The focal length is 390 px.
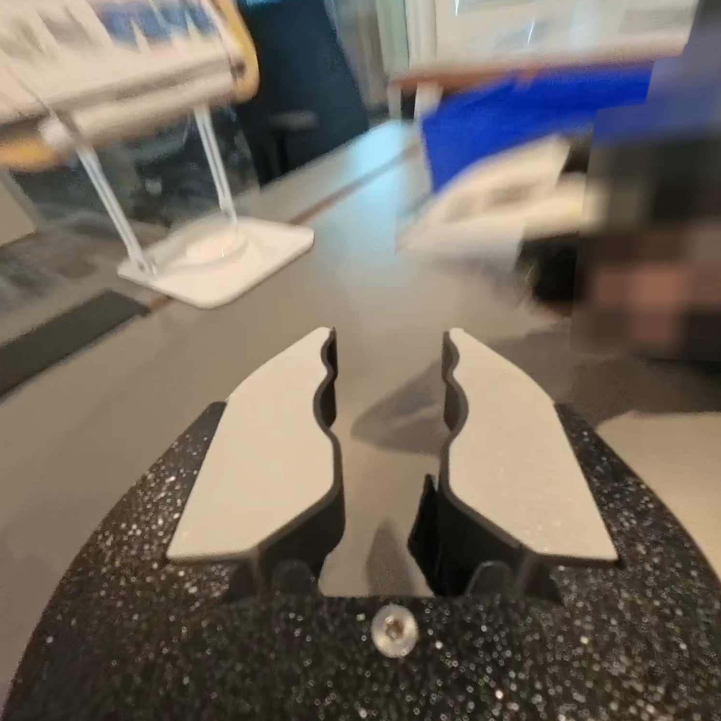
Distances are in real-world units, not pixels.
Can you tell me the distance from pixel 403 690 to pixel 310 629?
0.01 metres

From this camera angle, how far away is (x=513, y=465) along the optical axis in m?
0.07

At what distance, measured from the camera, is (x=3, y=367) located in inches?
15.96

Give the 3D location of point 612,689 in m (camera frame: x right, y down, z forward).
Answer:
(0.029, 0.038, 0.042)

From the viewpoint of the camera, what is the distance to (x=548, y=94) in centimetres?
48.8

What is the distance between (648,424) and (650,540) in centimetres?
19.8

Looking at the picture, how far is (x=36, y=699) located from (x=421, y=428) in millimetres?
214

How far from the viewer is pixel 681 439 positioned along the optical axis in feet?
0.67

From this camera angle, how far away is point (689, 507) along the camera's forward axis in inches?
7.01

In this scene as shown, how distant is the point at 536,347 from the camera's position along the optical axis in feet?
0.92

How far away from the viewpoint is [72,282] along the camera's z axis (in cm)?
229.2

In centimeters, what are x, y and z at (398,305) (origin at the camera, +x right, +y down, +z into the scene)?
(3.9, -5.0, 35.6)

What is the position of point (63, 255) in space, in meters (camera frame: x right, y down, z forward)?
(-1.872, -0.674, 2.674)

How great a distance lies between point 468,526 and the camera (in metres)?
0.07

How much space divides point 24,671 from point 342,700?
0.134 ft

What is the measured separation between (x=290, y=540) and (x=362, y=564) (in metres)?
0.15

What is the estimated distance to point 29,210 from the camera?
3.08 meters
